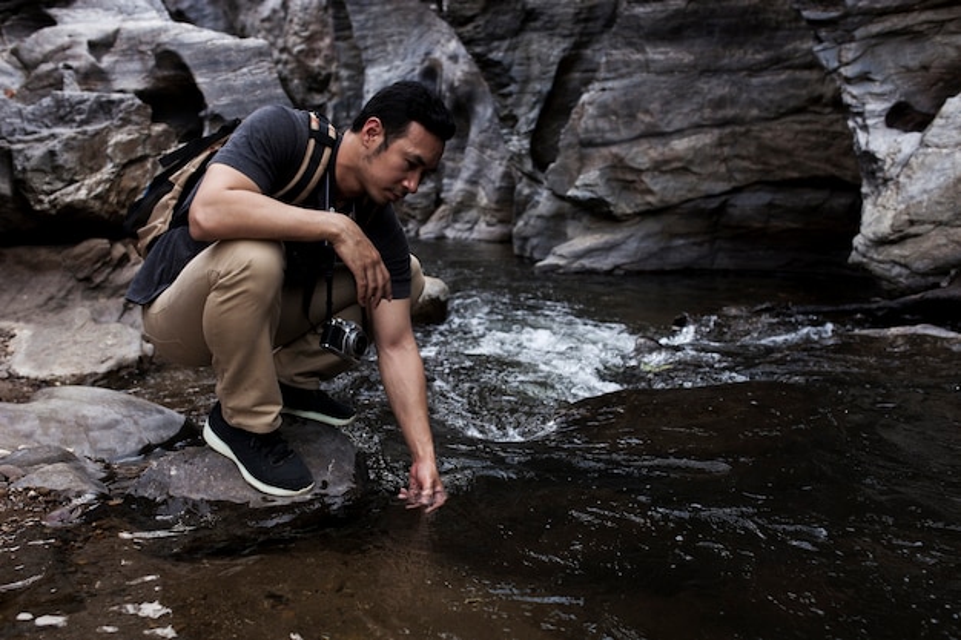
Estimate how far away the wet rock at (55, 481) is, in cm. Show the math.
Opposite edges: (13, 483), (106, 488)
Real size ≈ 32.5 cm
Apparent size = sqrt((106 - 13)^2 + (488 - 483)^2) = 93 px
Focal length ≈ 750 px
Distance = focal length * real size / apparent size = 750 * 32.5 / 93 = 262.1 cm
